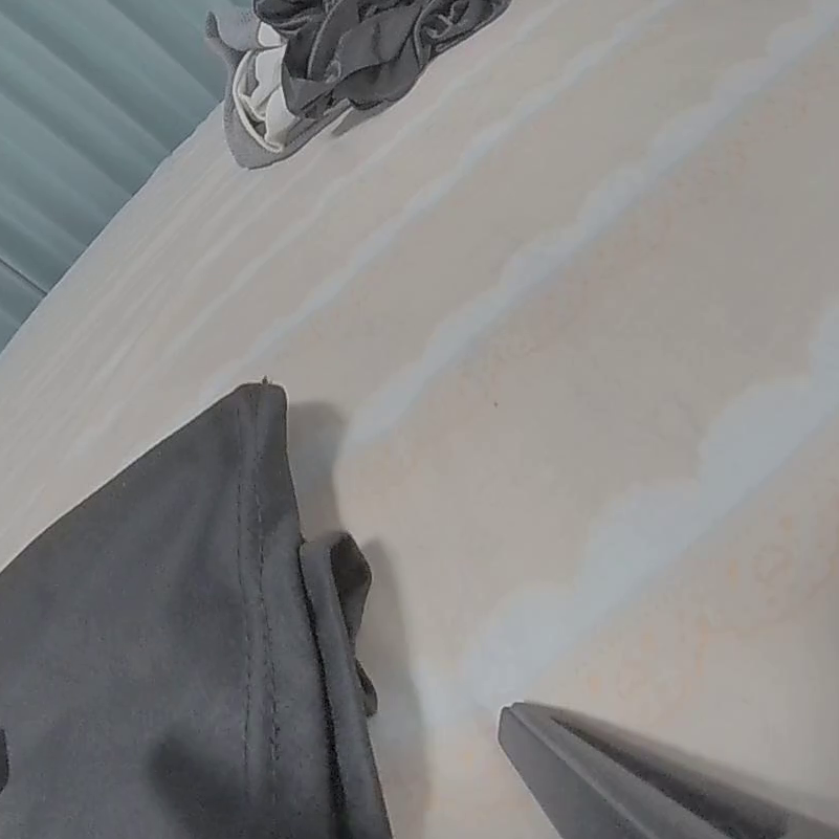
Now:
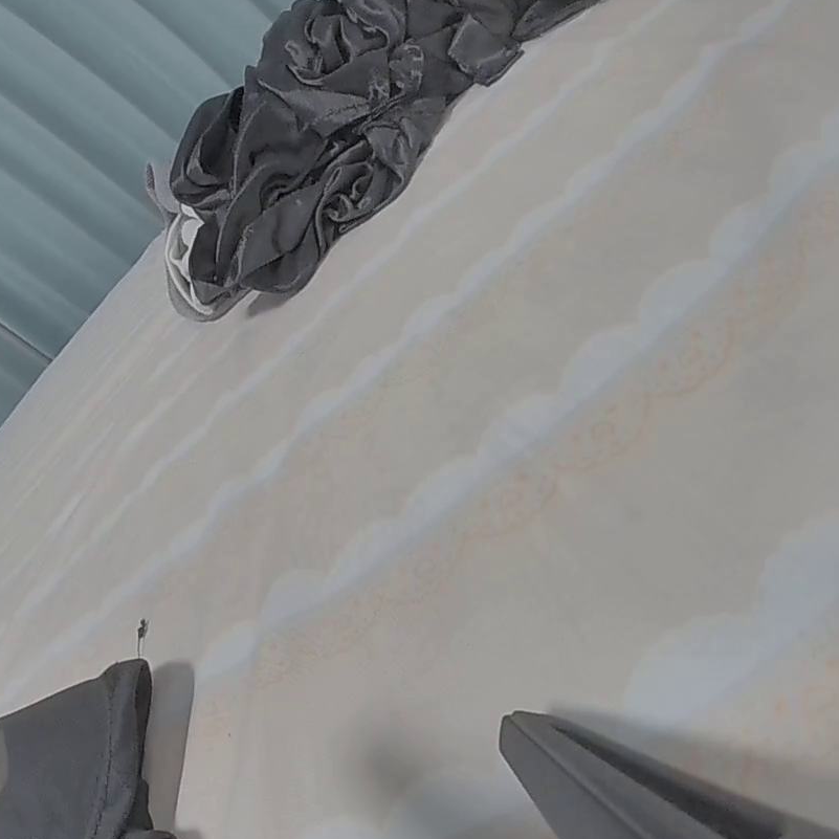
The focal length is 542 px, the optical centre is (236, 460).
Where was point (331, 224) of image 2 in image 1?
[429, 40]
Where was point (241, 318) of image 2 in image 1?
[326, 140]
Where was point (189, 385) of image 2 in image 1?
[270, 205]
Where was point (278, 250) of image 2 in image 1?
[377, 58]
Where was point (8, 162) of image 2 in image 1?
[13, 89]
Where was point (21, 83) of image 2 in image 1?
[29, 8]
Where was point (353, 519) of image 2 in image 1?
[573, 183]
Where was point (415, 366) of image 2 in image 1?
[587, 83]
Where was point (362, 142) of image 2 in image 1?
out of view
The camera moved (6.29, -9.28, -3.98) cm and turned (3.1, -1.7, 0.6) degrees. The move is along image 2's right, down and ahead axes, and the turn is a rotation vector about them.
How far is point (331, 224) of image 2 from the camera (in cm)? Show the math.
Match in image 1: (429, 40)
Lens distortion: too large to triangulate
Estimated depth ≈ 32.0 cm
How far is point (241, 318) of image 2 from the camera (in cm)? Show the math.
Match in image 1: (326, 140)
Lens distortion: too large to triangulate
Estimated depth ≈ 37.3 cm
